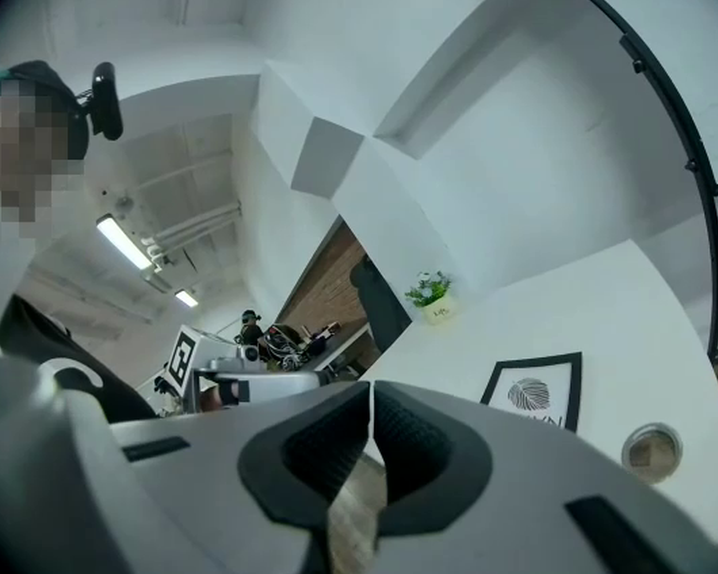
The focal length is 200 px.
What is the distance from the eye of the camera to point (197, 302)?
4530mm

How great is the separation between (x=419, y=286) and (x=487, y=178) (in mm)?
481

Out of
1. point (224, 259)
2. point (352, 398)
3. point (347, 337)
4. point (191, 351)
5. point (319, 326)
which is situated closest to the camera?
point (352, 398)

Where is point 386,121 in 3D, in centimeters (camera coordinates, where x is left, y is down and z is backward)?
(-9.4, -62.9, -64.4)

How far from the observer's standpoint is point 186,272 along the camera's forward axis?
3548 mm

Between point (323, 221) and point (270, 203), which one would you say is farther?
point (270, 203)

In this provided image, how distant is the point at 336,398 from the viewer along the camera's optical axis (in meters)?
0.08

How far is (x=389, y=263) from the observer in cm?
96.0

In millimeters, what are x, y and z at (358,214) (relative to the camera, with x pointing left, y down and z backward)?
(6, -348, -952)

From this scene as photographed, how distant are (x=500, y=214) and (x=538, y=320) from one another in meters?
0.48

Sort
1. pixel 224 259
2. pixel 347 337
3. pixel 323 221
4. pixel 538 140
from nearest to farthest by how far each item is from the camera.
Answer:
1. pixel 538 140
2. pixel 323 221
3. pixel 347 337
4. pixel 224 259

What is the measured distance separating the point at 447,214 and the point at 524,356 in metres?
0.67

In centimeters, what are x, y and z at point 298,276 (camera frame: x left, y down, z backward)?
(65.2, -10.9, -218.1)

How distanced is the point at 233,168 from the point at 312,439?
303.0cm

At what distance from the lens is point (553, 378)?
21.3 cm

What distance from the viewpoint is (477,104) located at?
49.4 centimetres

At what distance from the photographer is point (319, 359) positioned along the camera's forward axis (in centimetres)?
154.8

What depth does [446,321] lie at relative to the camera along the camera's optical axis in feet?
2.19

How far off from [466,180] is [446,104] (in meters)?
0.30

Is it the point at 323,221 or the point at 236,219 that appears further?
the point at 236,219

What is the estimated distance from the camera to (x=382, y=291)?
45.64 inches

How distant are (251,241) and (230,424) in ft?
11.04

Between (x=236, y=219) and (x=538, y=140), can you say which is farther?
(x=236, y=219)
